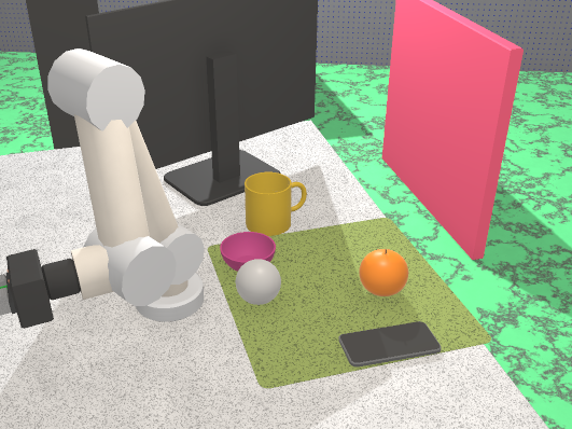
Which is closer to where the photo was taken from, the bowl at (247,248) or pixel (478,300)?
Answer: the bowl at (247,248)
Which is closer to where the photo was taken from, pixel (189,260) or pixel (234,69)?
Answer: pixel (189,260)
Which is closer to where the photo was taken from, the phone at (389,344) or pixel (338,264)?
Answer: the phone at (389,344)
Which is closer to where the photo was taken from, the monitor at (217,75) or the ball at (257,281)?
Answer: the ball
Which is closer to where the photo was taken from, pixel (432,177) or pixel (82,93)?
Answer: pixel (82,93)
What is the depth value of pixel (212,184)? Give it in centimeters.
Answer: 146 cm
